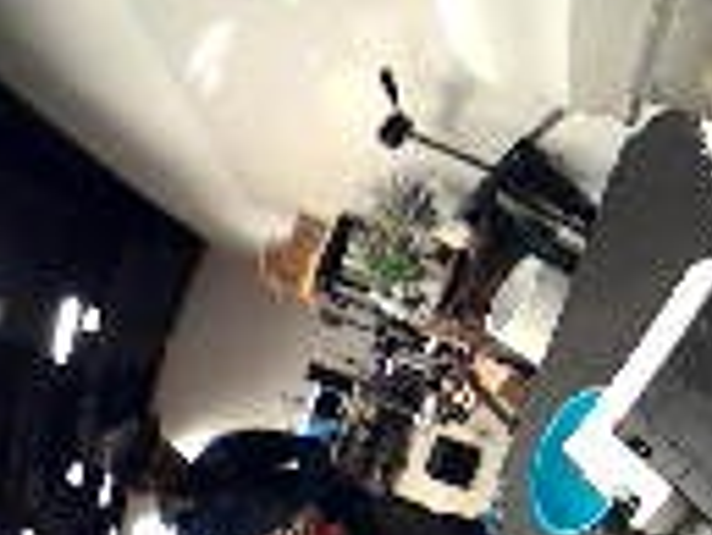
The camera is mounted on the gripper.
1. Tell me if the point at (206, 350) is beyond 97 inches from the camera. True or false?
true
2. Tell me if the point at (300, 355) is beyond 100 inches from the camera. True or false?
true
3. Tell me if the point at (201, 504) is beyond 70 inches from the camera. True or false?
false
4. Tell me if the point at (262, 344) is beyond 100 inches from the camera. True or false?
true
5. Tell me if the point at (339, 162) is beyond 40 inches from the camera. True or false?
true
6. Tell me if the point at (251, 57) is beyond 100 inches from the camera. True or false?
false
